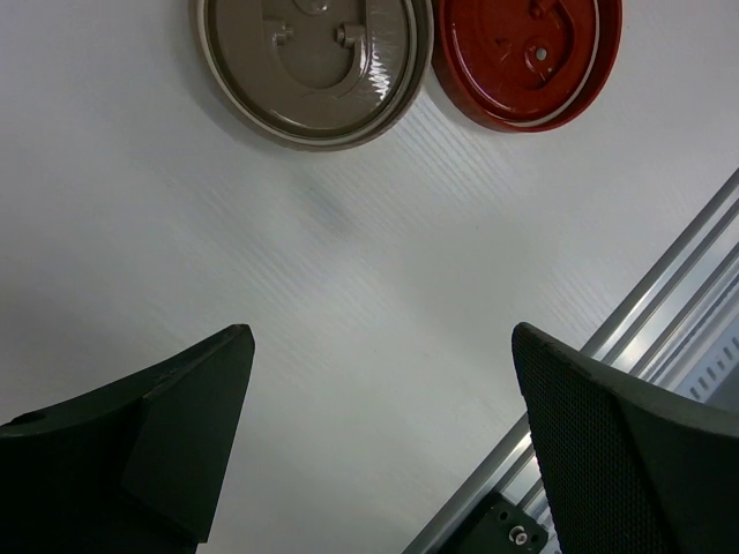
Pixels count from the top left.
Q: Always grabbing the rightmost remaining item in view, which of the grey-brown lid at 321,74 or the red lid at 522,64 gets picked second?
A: the grey-brown lid
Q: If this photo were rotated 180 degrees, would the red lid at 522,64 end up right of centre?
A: no
